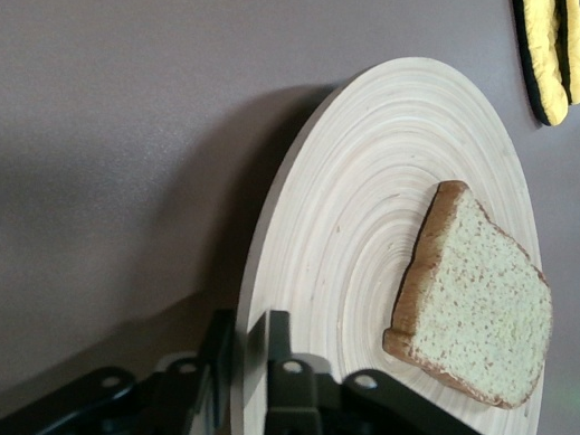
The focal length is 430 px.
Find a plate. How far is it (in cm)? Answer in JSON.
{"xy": [410, 126], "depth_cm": 25.2}
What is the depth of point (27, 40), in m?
0.14
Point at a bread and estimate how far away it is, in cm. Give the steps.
Position in the image: (472, 320)
Endpoints: (451, 386), (505, 233)
Apparent span = sqrt((505 - 451)**2 + (386 - 233)**2) = 162 px
Real span ~ 10.9 cm
Distance = focal length * real span / apparent span = 430 * 10.9 / 162 = 28.9 cm
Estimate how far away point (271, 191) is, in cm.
15.8
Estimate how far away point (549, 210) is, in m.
0.52
